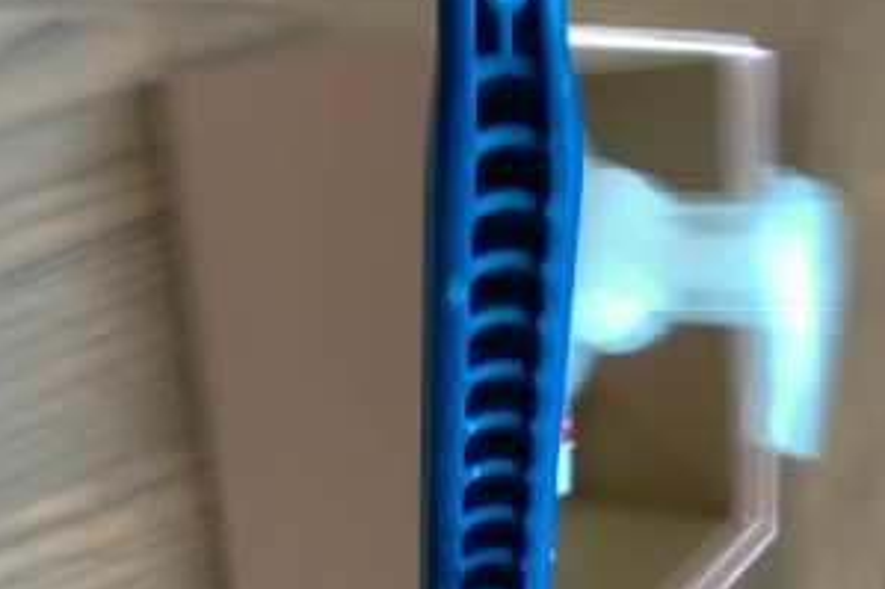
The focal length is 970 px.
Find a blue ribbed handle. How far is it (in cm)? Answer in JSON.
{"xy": [507, 119], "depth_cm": 7.1}
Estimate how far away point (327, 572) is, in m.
0.256
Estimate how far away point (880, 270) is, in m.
0.870
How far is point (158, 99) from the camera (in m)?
0.261
